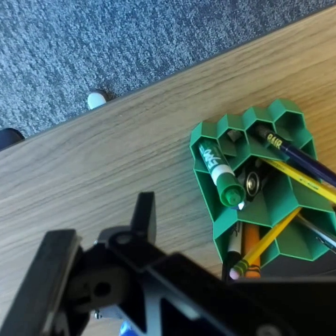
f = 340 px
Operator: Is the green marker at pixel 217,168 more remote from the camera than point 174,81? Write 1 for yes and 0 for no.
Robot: 0
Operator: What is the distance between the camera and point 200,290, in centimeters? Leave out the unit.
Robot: 8.5
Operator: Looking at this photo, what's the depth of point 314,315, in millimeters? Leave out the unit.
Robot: 83
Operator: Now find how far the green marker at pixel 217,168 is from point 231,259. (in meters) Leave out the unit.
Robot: 0.088
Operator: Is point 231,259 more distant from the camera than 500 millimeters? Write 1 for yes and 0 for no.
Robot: 0
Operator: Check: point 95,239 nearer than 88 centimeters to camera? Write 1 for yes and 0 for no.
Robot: 1
